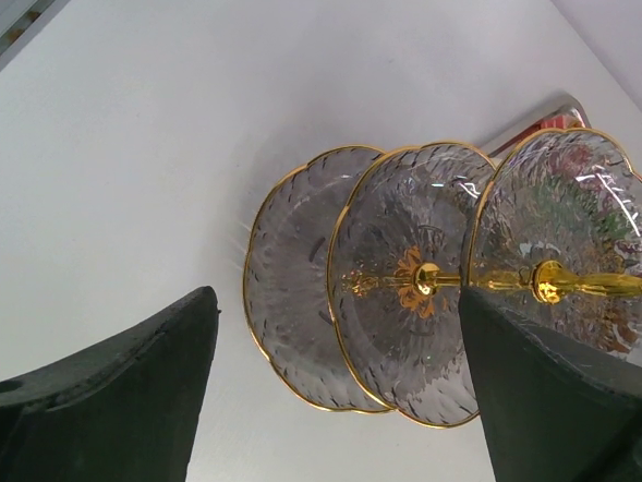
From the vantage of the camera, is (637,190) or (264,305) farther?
(264,305)

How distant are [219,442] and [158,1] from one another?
0.370 meters

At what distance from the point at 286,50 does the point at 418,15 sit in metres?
0.169

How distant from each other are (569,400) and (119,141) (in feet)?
1.228

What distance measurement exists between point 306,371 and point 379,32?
0.348m

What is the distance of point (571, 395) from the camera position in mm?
76

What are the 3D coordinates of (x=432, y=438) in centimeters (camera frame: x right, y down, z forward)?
(11.5, 20.5, 47.8)

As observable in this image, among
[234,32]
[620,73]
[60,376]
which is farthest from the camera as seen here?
[620,73]

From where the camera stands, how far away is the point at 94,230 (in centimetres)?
36.3

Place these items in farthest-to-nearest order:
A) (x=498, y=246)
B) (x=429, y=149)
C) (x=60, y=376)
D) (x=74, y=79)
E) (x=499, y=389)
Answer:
1. (x=74, y=79)
2. (x=429, y=149)
3. (x=498, y=246)
4. (x=499, y=389)
5. (x=60, y=376)

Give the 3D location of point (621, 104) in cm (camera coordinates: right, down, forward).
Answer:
(43.5, -19.8, 65.1)

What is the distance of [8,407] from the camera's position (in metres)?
0.059

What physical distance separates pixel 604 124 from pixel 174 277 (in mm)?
602

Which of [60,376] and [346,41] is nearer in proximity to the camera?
[60,376]

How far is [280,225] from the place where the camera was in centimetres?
41.1

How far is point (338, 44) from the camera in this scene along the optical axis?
0.462 meters

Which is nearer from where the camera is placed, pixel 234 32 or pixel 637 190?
pixel 637 190

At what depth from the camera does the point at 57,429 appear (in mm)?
67

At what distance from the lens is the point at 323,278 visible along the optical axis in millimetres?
432

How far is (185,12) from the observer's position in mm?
404

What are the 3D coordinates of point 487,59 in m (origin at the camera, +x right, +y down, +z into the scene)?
(0.199, -0.216, 0.545)

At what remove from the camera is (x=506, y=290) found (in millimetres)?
219

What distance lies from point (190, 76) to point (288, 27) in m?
0.109
